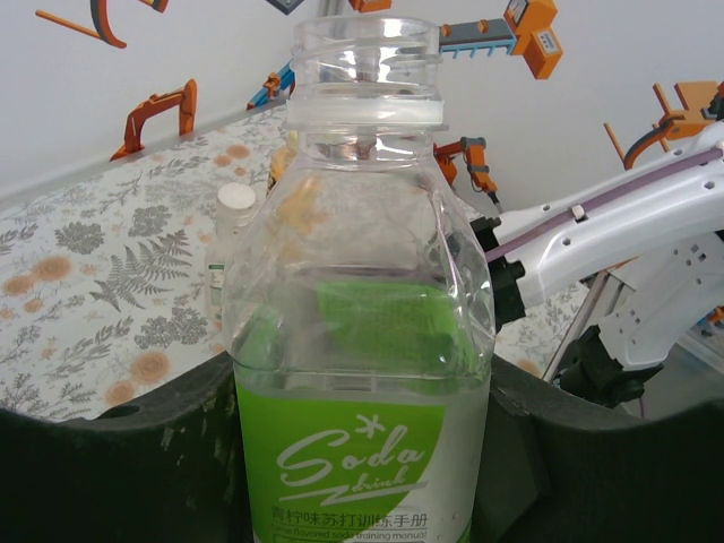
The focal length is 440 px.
Who's farther from the camera here, the spot at x=27, y=261 or the green-label bottle seen at x=363, y=339? Reply in plain English.
Answer: The spot at x=27, y=261, by depth.
Who's farther from the camera here, the spot at x=310, y=82 or the spot at x=244, y=92? Reply in plain English.
Answer: The spot at x=244, y=92, by depth.
Who's farther from the camera here, the spot at x=644, y=180 or the spot at x=562, y=136? Reply in plain English.
Answer: The spot at x=562, y=136, by depth.
Who's farther from the camera here, the spot at x=352, y=368 or the spot at x=165, y=324? Reply in plain English.
Answer: The spot at x=165, y=324, by depth.
Distance from the green-label bottle seen at x=363, y=339 to the spot at x=165, y=324? [inches] Reply in plain English.
Answer: About 21.1 inches apart.
If you stretched a string from the spot at x=244, y=92 straight to the spot at x=562, y=136, how long would it be? [inches] Reply in plain English.
Answer: Around 24.0 inches, point to point.
